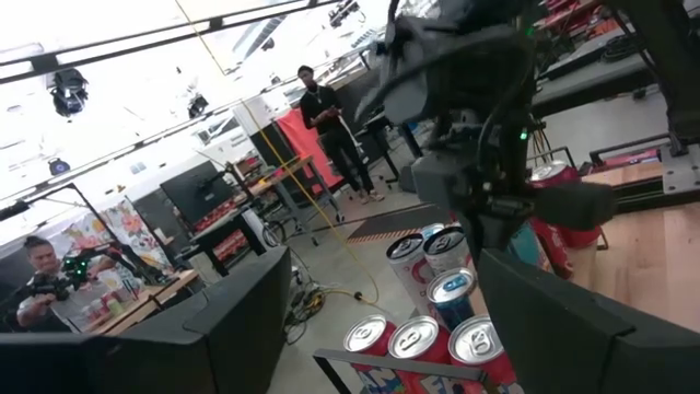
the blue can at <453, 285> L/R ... right
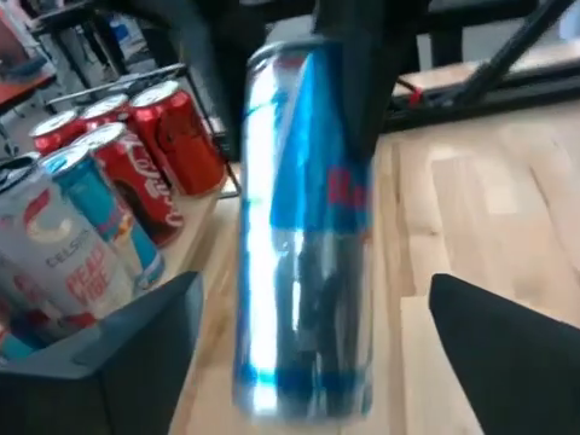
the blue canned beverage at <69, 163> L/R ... left
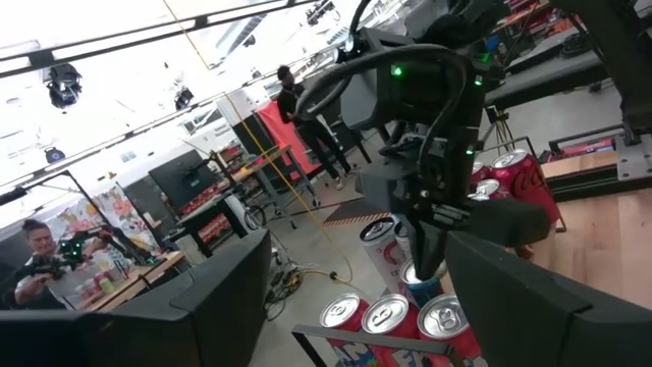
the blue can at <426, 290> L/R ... right
